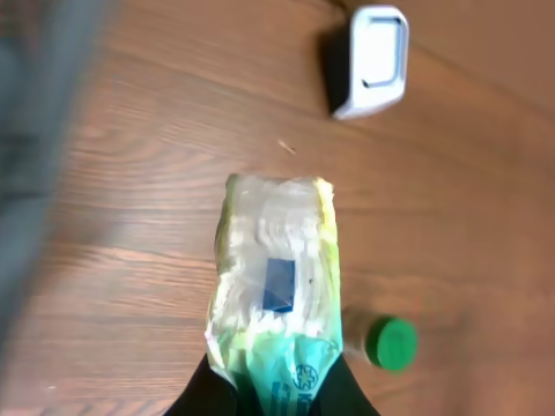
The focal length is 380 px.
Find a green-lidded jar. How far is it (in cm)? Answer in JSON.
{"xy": [380, 335], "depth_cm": 45.7}
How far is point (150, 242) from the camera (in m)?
0.417
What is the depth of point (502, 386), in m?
0.697
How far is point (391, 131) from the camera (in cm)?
58.1
